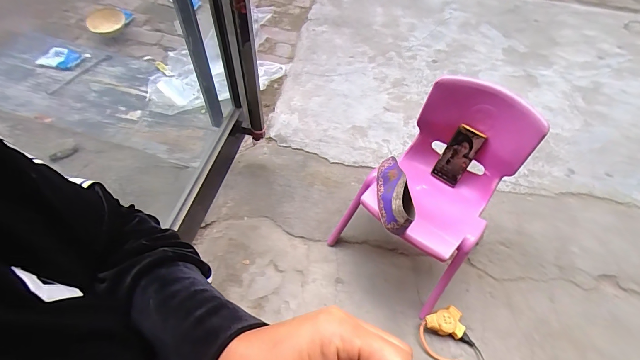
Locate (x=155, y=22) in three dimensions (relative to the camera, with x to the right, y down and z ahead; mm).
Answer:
(-792, -758, 1576)

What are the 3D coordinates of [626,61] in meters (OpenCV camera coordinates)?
(1.439, -0.556, 1.542)

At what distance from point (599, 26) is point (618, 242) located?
1258 millimetres

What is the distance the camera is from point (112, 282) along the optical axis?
27.6 cm

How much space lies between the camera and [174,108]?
53.19 inches

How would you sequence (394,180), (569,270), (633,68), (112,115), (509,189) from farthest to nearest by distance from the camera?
1. (633,68)
2. (112,115)
3. (509,189)
4. (569,270)
5. (394,180)

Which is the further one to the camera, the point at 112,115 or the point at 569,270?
the point at 112,115

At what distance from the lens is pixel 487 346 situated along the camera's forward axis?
0.84 m

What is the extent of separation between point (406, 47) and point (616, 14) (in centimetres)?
115.4

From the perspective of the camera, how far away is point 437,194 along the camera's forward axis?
0.87 meters

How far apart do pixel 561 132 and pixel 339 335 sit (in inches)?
57.73

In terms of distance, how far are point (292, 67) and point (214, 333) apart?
145.5 centimetres

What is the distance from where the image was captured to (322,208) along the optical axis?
1.11 m

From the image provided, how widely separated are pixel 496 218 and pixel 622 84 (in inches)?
38.53

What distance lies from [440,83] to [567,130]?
853 mm

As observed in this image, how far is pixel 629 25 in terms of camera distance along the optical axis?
1645 millimetres

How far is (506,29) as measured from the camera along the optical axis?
5.424ft

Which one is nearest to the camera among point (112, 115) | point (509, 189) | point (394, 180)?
point (394, 180)

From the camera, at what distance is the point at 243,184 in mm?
1154

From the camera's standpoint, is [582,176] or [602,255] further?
[582,176]

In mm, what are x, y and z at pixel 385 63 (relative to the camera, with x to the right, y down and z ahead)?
(310, -549, 1549)

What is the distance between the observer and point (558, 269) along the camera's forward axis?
0.98 meters

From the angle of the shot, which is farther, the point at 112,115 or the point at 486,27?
the point at 486,27
